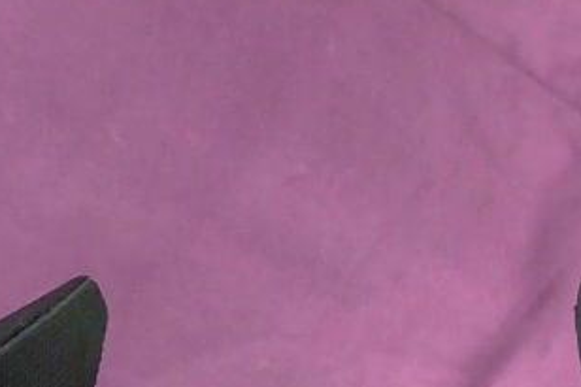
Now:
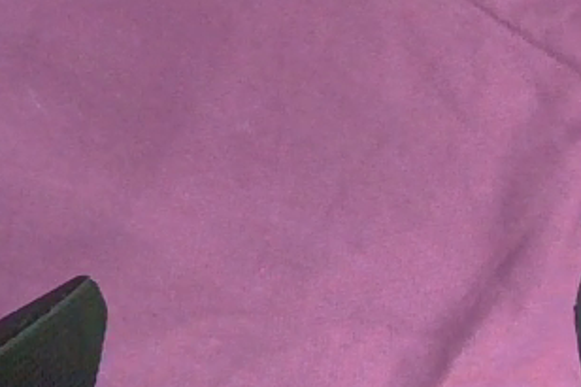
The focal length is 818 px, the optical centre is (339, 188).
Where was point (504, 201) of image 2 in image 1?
[536, 246]
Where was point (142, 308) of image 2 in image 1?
[199, 329]
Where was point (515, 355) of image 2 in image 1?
out of view
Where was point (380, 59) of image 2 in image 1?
[425, 112]
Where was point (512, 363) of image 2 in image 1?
out of view
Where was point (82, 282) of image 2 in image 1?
on the gripper
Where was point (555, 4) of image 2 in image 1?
out of view
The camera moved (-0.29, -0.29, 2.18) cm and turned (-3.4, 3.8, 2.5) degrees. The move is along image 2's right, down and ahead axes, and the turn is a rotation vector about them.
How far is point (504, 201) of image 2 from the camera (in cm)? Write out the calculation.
In image 1: (536, 246)
Lens distortion: small
With the camera's turn undone = (536, 246) rotated by (3.4, -3.8, -2.5) degrees = (480, 190)
Shift in x = 480 − 504 = -24 px
Pixels from centre = 480 − 339 = 141 px
Depth = (focal length × move right − pixels from centre × move ahead) ÷ shift = (818 × (-0.29) − 141 × 2.18) ÷ (-24) = (-237.22 − 307.38) ÷ (-24) = -544.6 ÷ (-24) = 22.7 cm
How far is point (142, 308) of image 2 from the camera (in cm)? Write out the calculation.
In image 1: (199, 329)
Lens distortion: small
With the camera's turn undone = (199, 329) rotated by (3.4, -3.8, -2.5) degrees = (149, 288)
Shift in y = 288 − 308 = -20 px
Pixels from centre = 288 − 188 = 100 px
Depth = (focal length × move down − pixels from centre × move ahead) ÷ shift = (818 × (-0.29) − 100 × 2.18) ÷ (-20) = (-237.22 − 218) ÷ (-20) = -455.22 ÷ (-20) = 22.8 cm
